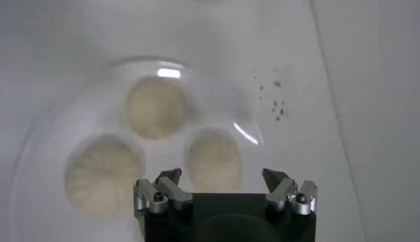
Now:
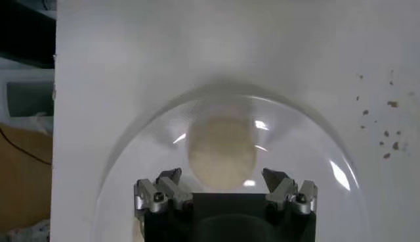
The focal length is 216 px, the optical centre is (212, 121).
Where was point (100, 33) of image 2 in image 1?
out of view
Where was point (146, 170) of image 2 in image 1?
[80, 88]
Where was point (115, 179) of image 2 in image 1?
[45, 93]
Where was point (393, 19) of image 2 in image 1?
out of view
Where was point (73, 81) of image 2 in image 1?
out of view
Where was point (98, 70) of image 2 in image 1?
out of view
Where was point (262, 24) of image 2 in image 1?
out of view
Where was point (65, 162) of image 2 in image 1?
out of view
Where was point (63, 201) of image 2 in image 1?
out of view
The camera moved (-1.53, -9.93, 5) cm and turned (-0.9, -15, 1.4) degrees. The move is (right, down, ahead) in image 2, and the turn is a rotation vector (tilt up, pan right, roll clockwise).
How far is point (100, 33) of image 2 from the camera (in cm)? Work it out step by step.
Same point in image 1: out of view, so can't triangulate
Estimated depth ≈ 25.8 cm
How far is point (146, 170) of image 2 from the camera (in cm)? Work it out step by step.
Same point in image 1: (80, 88)
Lens distortion: small
Without the rotation = (80, 88) rotated by (0.9, 15, -1.4) degrees = (147, 91)
Parallax in y = 91 − 170 = -79 px
Pixels from centre = 91 − 121 = -30 px
Depth = (focal length × move down − pixels from centre × move ahead) / parallax = (216 × (-9.93) − (-30) × 5) / (-79) = (-2144.88 − (-150)) / (-79) = -1994.88 / (-79) = 25.3 cm
